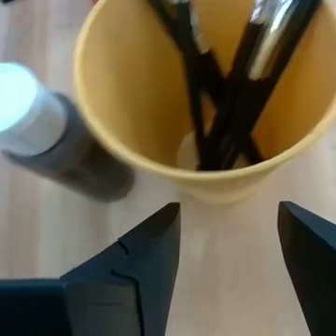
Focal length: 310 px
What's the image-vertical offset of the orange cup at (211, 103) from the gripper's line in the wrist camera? Up: 3.5 cm.
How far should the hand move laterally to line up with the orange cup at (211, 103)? Left: 0.9 cm.
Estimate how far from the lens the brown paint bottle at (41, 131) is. 10.4 cm.
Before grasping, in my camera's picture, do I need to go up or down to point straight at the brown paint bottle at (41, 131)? Up.
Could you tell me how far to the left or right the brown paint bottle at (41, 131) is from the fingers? Left: 6.7 cm.
